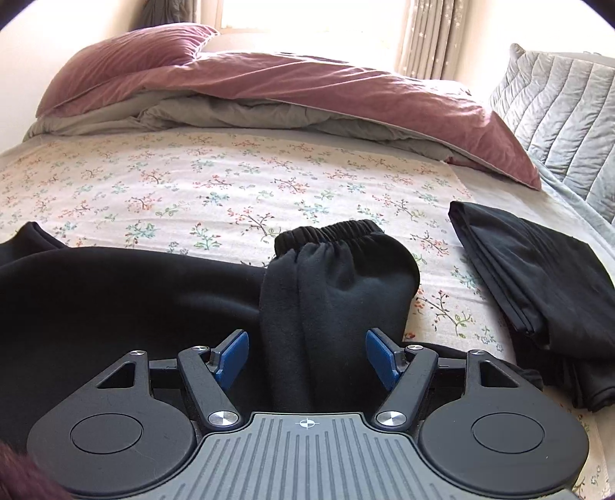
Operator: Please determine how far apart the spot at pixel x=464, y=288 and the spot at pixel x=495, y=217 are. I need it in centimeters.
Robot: They're about 12.1 cm apart.
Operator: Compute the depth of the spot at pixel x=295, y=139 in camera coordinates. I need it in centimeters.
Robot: Looks like 61.2 cm.
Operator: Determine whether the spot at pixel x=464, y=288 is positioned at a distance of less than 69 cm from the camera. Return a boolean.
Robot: true
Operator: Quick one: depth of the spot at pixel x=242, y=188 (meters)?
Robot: Depth: 0.396 m.
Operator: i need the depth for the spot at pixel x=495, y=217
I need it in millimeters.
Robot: Maybe 319 mm.
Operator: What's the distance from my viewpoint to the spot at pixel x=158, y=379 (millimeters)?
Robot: It's about 75 mm away.
